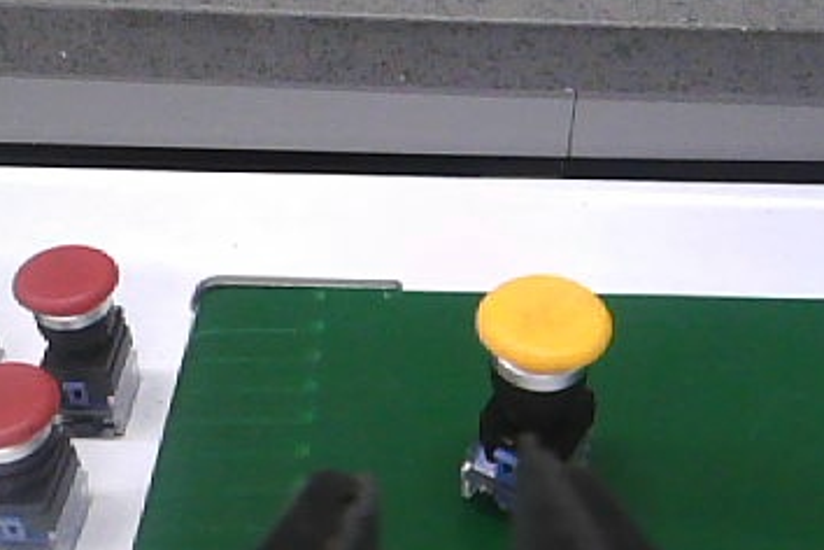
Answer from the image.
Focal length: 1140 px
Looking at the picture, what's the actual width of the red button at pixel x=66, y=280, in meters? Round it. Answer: Looks like 0.04 meters.
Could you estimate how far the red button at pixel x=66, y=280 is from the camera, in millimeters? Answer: Roughly 433 millimeters.
